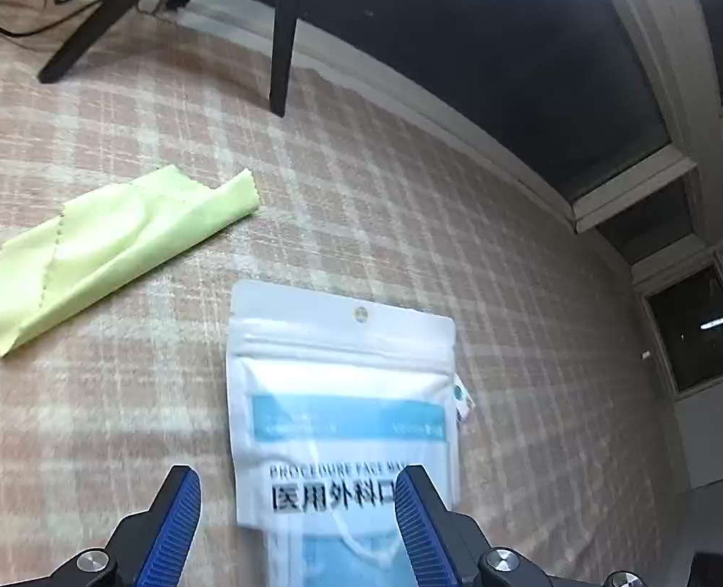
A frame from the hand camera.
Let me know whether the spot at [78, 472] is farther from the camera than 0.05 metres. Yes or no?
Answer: Yes
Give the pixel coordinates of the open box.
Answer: Can't see any open box
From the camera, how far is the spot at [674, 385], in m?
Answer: 1.202 metres
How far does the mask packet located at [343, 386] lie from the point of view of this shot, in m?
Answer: 0.185 metres
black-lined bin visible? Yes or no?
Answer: No
